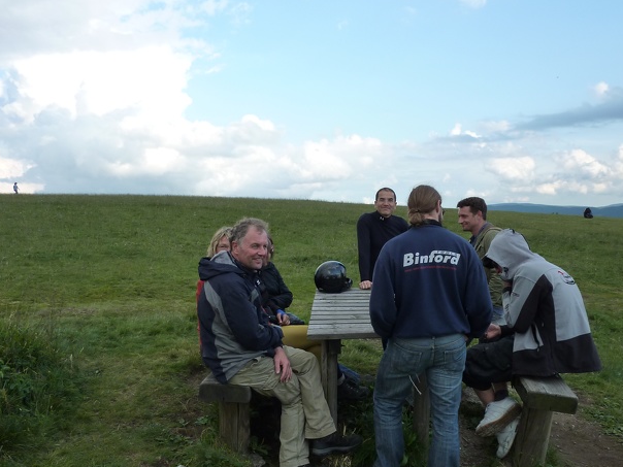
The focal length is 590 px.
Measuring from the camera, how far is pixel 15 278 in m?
14.7

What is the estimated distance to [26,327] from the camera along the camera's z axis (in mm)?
6509

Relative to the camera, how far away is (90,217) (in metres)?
27.6

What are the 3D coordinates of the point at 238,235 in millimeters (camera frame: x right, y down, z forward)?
(-592, 20, 4896)

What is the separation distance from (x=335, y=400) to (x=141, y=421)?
1.87 m

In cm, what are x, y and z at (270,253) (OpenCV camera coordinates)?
(-38, 19, 555)

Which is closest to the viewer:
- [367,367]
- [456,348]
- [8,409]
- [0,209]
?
[456,348]

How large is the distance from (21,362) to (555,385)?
4.92 metres

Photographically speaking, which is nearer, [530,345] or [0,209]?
[530,345]

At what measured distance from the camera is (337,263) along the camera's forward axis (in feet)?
24.0

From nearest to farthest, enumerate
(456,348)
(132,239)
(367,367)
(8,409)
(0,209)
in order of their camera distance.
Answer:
(456,348) → (8,409) → (367,367) → (132,239) → (0,209)

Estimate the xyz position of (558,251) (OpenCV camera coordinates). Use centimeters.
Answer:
(975, 69, 2288)

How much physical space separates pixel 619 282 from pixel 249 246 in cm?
1627

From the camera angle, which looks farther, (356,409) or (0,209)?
(0,209)

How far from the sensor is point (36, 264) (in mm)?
16937

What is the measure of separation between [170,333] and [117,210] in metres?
23.0

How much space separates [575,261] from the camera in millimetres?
20774

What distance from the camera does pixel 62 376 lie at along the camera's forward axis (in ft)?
19.7

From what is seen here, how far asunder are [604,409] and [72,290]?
11230 millimetres

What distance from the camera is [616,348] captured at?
9.36 meters

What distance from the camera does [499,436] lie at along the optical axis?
16.4ft

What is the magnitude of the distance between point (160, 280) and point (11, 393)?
381 inches

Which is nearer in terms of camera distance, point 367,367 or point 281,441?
point 281,441
